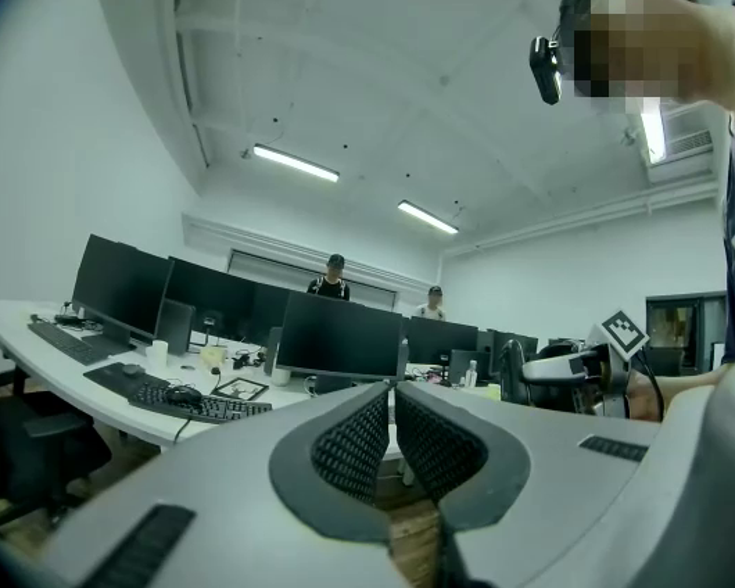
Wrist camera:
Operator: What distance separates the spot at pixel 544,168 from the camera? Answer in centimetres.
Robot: roughly 202.3 cm
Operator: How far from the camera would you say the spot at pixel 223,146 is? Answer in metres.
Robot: roughly 2.728 m
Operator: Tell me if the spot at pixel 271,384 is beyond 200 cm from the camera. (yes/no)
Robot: no
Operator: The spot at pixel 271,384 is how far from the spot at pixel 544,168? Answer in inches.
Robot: roughly 148.1 in
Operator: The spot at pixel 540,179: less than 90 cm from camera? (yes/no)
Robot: no
